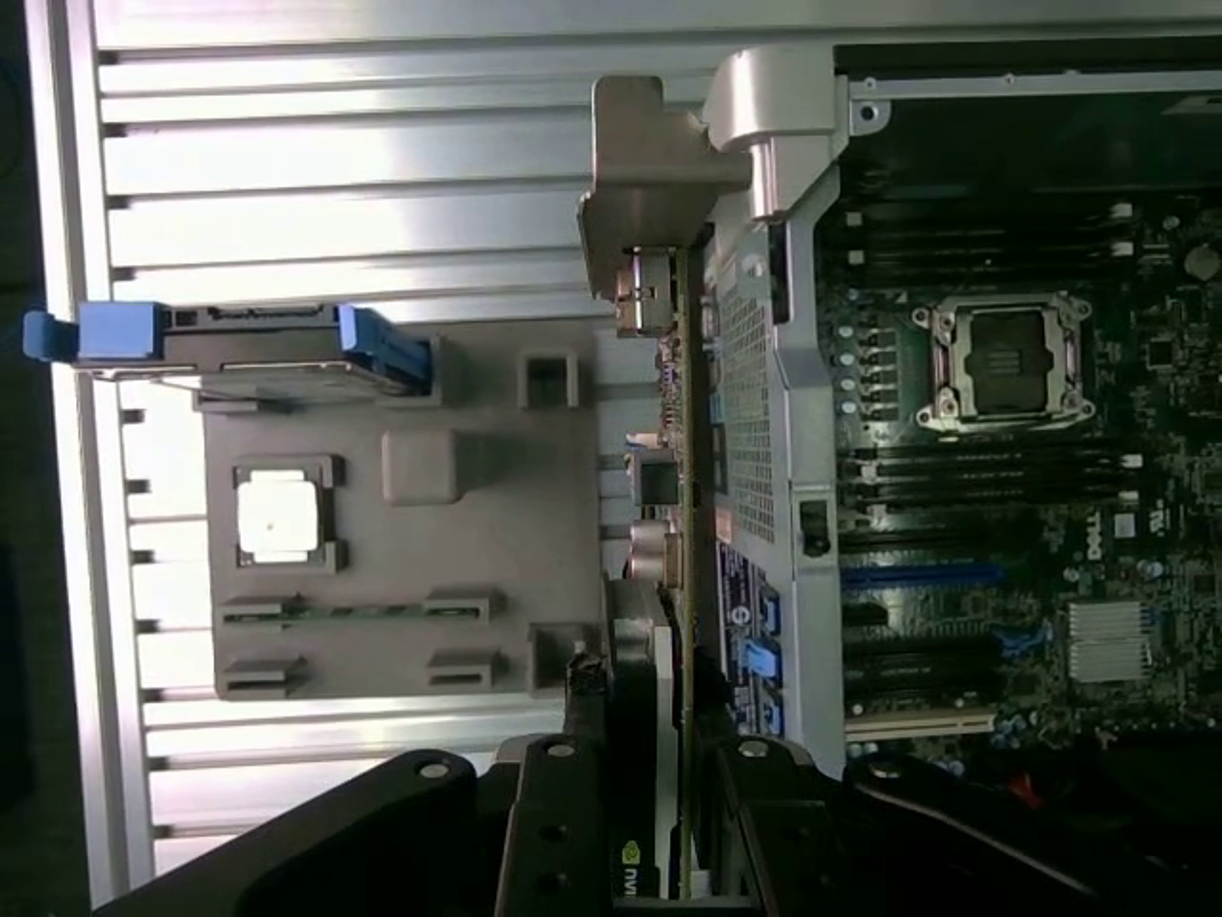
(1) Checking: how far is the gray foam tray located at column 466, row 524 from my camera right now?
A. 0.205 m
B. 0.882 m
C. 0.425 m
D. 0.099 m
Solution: C.
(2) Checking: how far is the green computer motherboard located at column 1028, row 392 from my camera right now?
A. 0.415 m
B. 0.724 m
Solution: A.
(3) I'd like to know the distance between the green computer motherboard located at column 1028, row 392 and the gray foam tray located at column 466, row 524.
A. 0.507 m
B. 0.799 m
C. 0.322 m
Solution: C.
